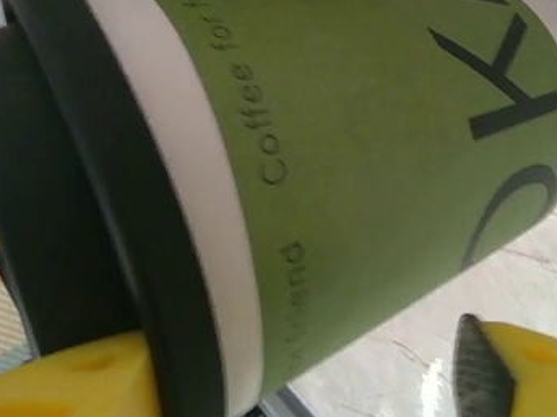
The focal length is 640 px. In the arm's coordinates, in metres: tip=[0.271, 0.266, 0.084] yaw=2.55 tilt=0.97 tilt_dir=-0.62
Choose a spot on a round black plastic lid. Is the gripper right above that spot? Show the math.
Round black plastic lid: pixel (120, 195)
Spot straight below the gripper: (343, 344)
Error right in the image ~ -0.011 m
Error up in the image ~ 0.030 m
Image right, in the arm's axes = (cos(yaw), sin(yaw)) = (cos(2.55), sin(2.55)) = (-0.830, 0.558)
Image up, in the arm's axes = (-sin(yaw), cos(yaw)) = (-0.558, -0.830)
Move = error right * image right + error up * image up = -0.011 * (-0.830, 0.558) + 0.030 * (-0.558, -0.830) = (-0.008, -0.031) m
New position = tip + move = (0.271, 0.266) + (-0.008, -0.031) = (0.263, 0.235) m
Length of the move = sqrt((-0.008)**2 + (-0.031)**2) = 0.032 m
Lined up (within 0.02 m)? 0.032 >= 0.02, so no
